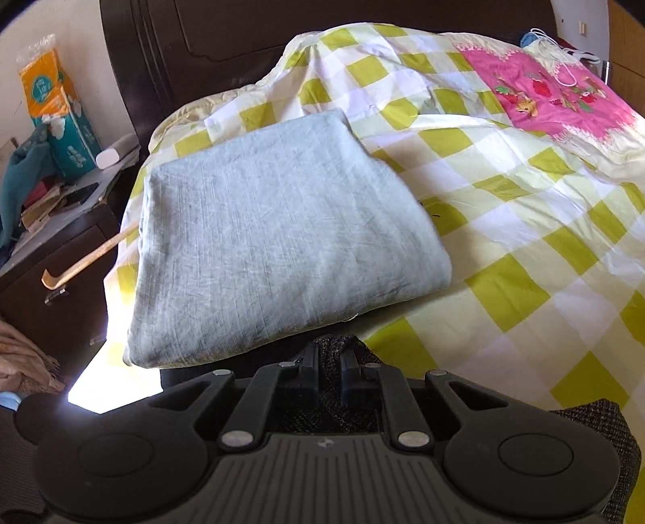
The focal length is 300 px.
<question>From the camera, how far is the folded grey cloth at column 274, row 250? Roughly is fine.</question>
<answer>20 cm</answer>
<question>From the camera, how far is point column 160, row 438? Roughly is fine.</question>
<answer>5 cm</answer>
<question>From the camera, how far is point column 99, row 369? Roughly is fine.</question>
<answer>21 cm</answer>
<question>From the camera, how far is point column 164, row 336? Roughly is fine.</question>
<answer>16 cm</answer>
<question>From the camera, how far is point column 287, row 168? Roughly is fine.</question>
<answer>24 cm</answer>
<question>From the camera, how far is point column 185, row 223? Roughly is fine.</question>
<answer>22 cm</answer>
